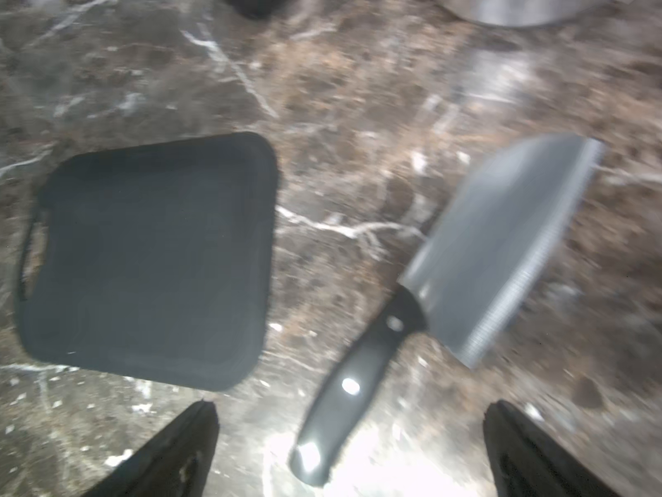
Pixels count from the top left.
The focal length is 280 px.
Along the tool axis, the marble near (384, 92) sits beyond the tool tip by 18.0 centimetres.
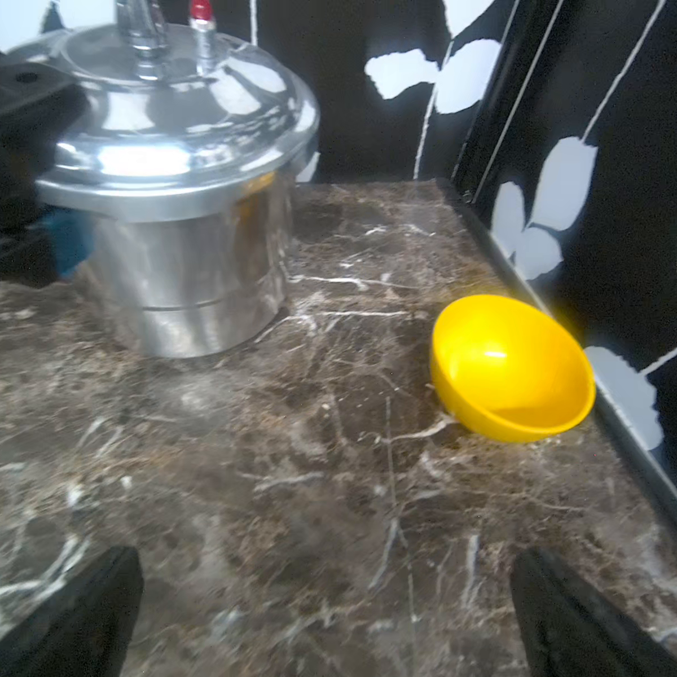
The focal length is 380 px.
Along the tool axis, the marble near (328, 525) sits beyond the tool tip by 10.9 centimetres.
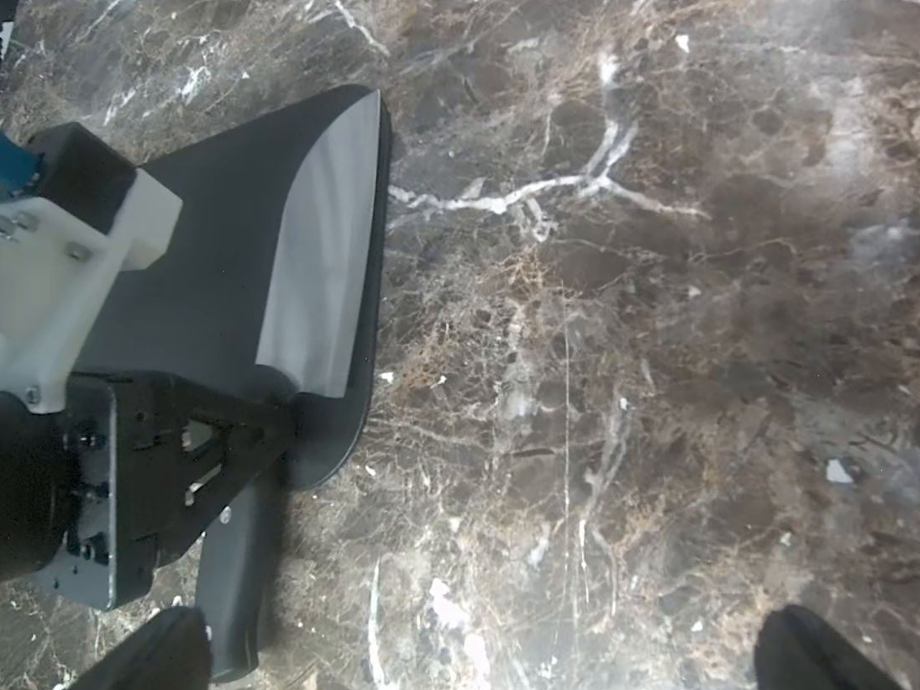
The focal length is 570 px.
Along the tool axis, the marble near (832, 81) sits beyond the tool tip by 14.2 centimetres.
